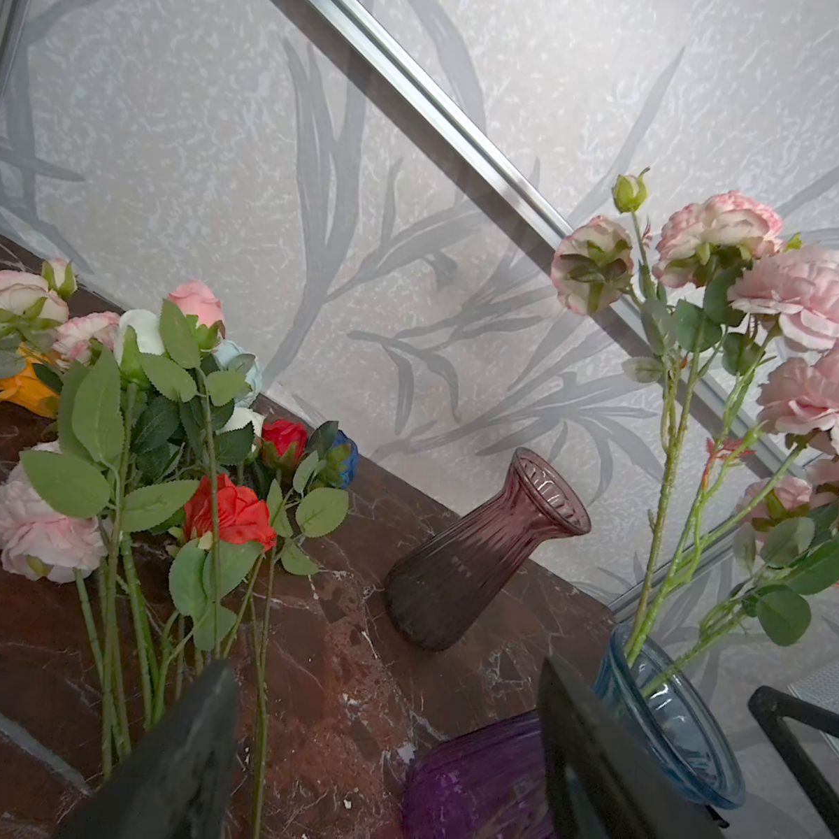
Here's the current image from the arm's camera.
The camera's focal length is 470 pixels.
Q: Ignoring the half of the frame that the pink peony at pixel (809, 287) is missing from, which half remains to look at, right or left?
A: Right
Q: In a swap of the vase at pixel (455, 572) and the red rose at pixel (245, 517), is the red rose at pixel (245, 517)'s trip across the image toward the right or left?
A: Right
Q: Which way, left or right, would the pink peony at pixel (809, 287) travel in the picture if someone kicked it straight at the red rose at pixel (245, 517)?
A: Left
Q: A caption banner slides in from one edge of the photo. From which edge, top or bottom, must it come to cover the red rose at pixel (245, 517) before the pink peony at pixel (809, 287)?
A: Bottom
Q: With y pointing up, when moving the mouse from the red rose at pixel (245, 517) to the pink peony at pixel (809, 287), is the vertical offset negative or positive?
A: Positive
